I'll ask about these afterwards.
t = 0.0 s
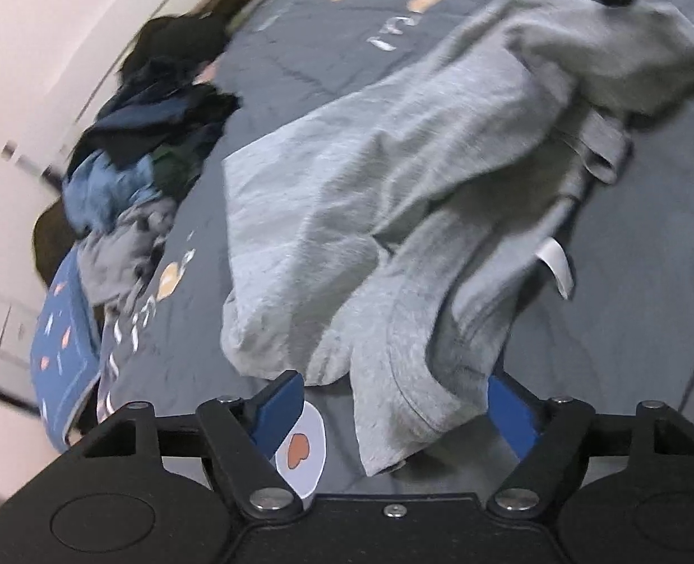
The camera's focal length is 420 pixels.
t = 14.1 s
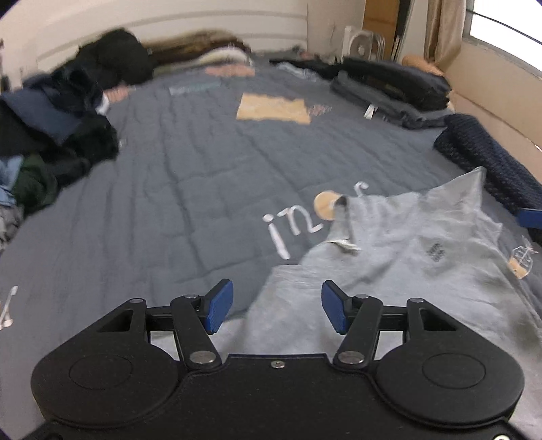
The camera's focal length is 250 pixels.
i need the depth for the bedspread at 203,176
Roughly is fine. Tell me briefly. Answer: About 36 cm.
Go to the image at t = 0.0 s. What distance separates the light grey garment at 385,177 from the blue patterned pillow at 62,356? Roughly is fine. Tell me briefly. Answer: Straight line: 106 cm.
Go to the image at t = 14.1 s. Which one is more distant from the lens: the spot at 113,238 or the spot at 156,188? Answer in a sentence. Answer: It's the spot at 156,188.
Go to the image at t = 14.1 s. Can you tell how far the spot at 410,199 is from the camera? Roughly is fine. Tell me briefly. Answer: Roughly 34 cm from the viewpoint.
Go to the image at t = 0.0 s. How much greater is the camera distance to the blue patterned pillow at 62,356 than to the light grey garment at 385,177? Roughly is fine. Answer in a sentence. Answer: It's 67 cm farther away.
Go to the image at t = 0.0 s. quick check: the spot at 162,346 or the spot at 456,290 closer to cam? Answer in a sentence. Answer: That's the spot at 456,290.
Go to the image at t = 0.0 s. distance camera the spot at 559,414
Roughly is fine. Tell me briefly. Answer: Looks like 8 cm.
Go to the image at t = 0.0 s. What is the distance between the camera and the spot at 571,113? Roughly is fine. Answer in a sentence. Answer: I'd estimate 22 cm.
